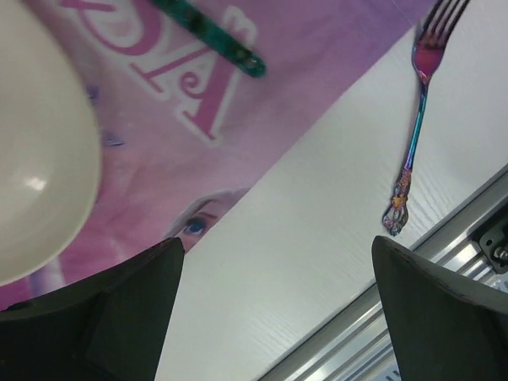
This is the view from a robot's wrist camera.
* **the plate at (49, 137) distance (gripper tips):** 0.159 meters
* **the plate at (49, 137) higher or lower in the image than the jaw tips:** higher
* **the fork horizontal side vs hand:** right
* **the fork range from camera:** 0.241 meters
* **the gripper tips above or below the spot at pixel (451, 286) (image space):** above
